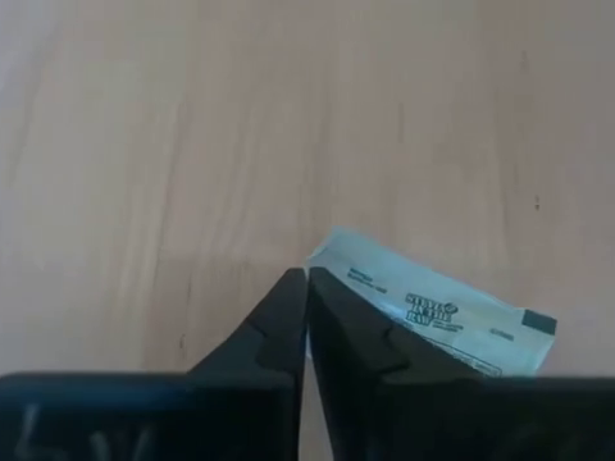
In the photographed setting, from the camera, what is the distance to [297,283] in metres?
0.096

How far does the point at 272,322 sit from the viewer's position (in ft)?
0.245

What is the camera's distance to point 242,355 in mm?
63

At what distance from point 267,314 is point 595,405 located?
52mm

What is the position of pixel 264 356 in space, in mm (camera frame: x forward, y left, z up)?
(62, 7, -19)

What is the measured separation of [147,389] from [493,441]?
3.1 centimetres

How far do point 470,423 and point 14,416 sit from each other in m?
0.041

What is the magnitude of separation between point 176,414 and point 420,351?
0.045 m

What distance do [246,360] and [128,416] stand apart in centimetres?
3.0

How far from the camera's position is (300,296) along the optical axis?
0.088 m

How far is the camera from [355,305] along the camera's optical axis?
0.275 feet

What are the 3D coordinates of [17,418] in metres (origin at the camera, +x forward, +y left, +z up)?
(0.031, 0.023, -0.015)

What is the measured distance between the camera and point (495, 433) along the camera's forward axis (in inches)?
1.50

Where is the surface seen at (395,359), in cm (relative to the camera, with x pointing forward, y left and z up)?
(6.4, -1.3, -2.0)

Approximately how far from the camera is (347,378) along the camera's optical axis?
7.7 cm

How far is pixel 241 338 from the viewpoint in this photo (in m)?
0.068

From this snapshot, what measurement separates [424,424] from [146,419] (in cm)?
3.3

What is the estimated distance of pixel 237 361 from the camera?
0.199ft
